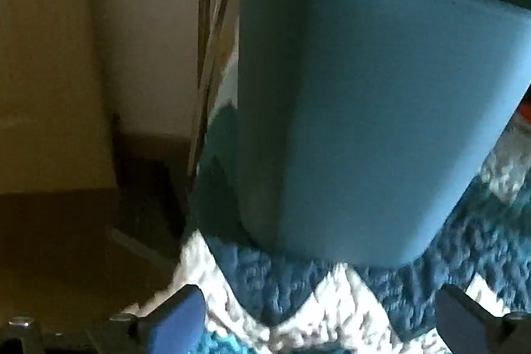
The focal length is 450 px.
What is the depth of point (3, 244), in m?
0.779
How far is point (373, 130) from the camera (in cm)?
30.4
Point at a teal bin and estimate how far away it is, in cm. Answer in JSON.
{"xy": [394, 36], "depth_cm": 24.6}
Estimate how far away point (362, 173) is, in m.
0.338
